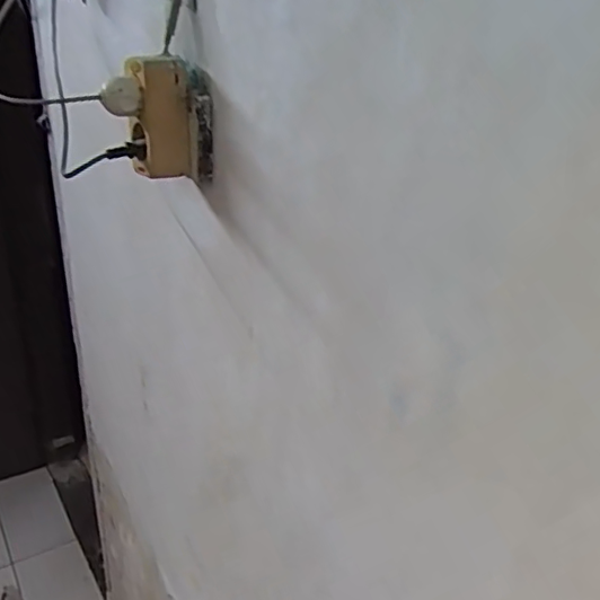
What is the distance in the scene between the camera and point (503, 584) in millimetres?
394

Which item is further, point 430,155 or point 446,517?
point 446,517

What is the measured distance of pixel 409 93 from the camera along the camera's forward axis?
39.7 centimetres

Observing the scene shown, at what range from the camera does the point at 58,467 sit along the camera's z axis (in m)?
2.159

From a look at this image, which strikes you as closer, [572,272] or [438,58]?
[572,272]

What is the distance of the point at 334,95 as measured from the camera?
1.536 feet

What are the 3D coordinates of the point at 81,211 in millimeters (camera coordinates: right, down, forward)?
(-399, -162, 1170)

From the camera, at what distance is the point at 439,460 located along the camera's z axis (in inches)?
16.99

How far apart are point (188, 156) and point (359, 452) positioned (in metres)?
0.332

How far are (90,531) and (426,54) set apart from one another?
74.55 inches

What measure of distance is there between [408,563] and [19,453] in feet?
6.628

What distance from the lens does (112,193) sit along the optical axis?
43.39 inches

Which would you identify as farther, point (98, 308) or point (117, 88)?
point (98, 308)

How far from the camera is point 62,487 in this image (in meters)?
2.105

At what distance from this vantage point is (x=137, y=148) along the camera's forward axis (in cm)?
61.4

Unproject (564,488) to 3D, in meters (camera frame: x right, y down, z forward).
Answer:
(0.143, 0.102, 0.347)

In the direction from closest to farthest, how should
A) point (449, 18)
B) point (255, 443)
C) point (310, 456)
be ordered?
point (449, 18) < point (310, 456) < point (255, 443)

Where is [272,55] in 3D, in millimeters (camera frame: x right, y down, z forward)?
(-22, -194, 510)

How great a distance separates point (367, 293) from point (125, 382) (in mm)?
972

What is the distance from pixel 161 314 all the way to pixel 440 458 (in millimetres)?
870

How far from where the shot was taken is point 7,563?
178.0 cm

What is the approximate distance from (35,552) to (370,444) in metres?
1.679

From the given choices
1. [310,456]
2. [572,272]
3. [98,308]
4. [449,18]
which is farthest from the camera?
[98,308]
